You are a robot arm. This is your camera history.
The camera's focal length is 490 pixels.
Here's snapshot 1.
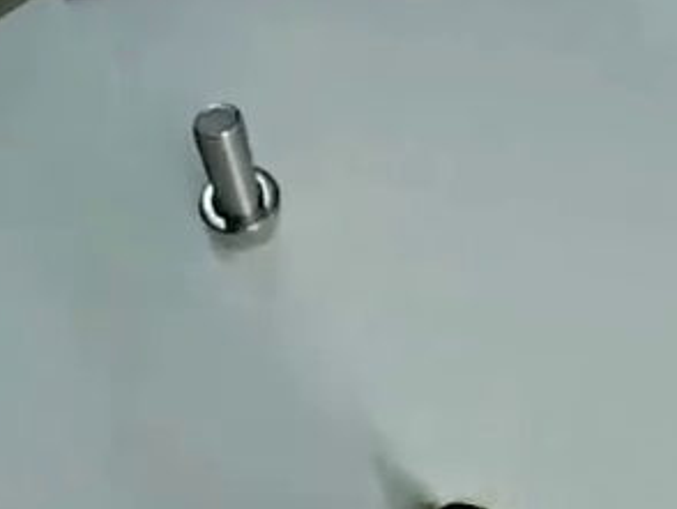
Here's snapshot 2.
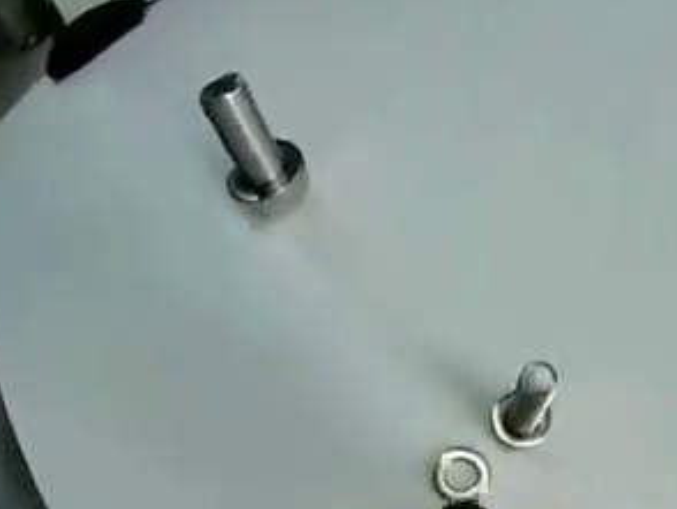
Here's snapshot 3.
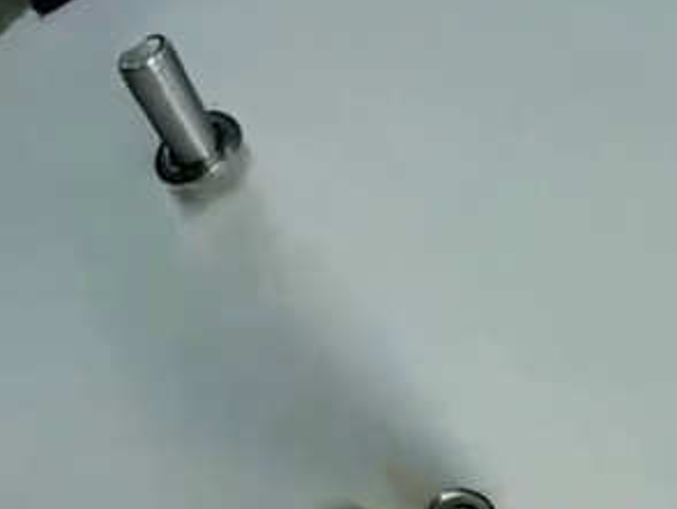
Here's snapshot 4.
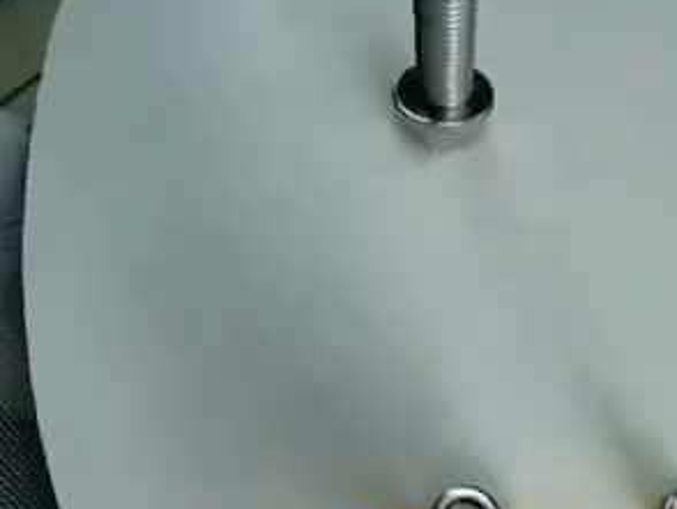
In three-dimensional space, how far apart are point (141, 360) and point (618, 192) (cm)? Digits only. 17.8
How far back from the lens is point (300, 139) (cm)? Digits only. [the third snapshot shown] 19.7
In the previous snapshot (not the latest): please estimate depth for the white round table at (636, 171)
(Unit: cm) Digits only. 16.3
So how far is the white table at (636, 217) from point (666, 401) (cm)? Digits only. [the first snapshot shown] 10.2
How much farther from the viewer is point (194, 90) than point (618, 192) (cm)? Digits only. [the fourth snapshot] 6.7
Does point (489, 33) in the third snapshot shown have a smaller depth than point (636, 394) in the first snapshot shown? no
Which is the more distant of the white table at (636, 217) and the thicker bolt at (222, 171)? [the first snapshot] white table
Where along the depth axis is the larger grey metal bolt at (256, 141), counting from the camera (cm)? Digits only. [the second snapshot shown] 19.6
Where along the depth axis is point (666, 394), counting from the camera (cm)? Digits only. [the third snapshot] 12.4
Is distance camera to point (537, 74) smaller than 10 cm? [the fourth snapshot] no
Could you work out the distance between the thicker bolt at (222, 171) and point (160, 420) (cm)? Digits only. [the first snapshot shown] 10.2
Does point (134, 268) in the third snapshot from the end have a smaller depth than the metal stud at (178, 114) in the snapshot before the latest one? no
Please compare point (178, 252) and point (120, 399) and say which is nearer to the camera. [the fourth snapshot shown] point (120, 399)
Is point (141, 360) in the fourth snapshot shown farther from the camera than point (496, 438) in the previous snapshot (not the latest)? yes
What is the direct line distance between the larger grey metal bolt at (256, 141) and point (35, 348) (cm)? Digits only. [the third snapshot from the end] 17.0
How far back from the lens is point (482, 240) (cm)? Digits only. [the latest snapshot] 15.4
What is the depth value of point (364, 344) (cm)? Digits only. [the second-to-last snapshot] 15.2
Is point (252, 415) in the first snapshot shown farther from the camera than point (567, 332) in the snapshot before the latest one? yes
